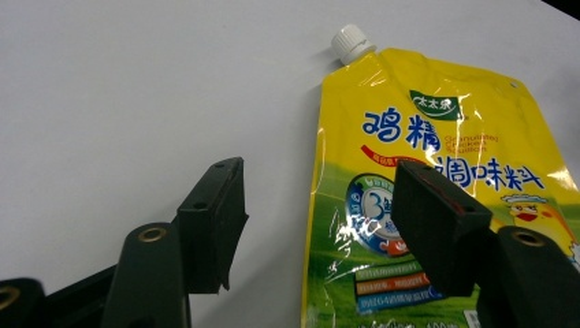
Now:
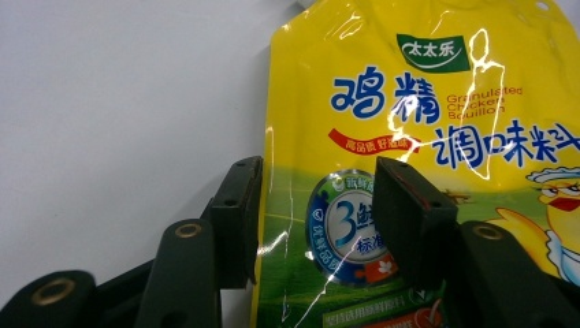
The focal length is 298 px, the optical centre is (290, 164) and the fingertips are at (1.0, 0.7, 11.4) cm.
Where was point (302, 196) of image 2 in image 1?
[343, 184]
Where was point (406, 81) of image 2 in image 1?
[417, 120]
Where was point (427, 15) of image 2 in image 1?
[431, 81]
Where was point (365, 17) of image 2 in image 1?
[389, 75]
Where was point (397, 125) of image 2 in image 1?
[409, 149]
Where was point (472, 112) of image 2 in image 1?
[463, 149]
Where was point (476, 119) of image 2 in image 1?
[466, 154]
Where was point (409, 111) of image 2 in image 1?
[418, 141]
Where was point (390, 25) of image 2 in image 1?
[405, 83]
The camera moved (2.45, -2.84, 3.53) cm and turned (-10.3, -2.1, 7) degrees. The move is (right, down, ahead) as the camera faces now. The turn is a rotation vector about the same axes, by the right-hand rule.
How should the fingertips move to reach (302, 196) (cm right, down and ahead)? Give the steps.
Match in image 1: (343, 184)
Lens distortion: small
Corrected for the turn = (343, 184) rotated by (10.3, 2.1, -7) degrees = (353, 123)
Parallax in y = 123 − 196 = -73 px
Pixels from centre = 123 − 164 = -41 px
Depth = (focal length × move down − pixels from centre × move ahead) ÷ parallax = (298 × (-2.84) − (-41) × 3.53) ÷ (-73) = (-846.32 − (-144.73)) ÷ (-73) = -701.59 ÷ (-73) = 9.6 cm
Right of the camera = (x − centre x) × depth ÷ focal length = (302 − 290) × 9.6 ÷ 298 = 0.4 cm
Down from the camera = (y − centre y) × depth ÷ focal length = (196 − 164) × 9.6 ÷ 298 = 1.0 cm
Offset = (right, down, depth) − fingertips = (0.4, 1.0, 9.6) − (1.0, 0.7, 11.4) = (-0.6, 0.3, -1.8) cm
Between the fingers? yes
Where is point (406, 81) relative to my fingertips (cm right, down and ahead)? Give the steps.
Match in image 1: (417, 120)
Lens distortion: small
Corrected for the turn = (417, 120) rotated by (10.3, 2.1, -7) degrees = (427, 45)
Parallax in y = 45 − 81 = -36 px
Pixels from centre = 45 − 164 = -119 px
Depth = (focal length × move down − pixels from centre × move ahead) ÷ parallax = (298 × (-2.84) − (-119) × 3.53) ÷ (-36) = (-846.32 − (-420.07)) ÷ (-36) = -426.25 ÷ (-36) = 11.8 cm
Right of the camera = (x − centre x) × depth ÷ focal length = (406 − 290) × 11.8 ÷ 298 = 4.6 cm
Down from the camera = (y − centre y) × depth ÷ focal length = (81 − 164) × 11.8 ÷ 298 = -3.3 cm
Offset = (right, down, depth) − fingertips = (4.6, -3.3, 11.8) − (1.0, 0.7, 11.4) = (3.6, -4.0, 0.4) cm
Between the fingers? no
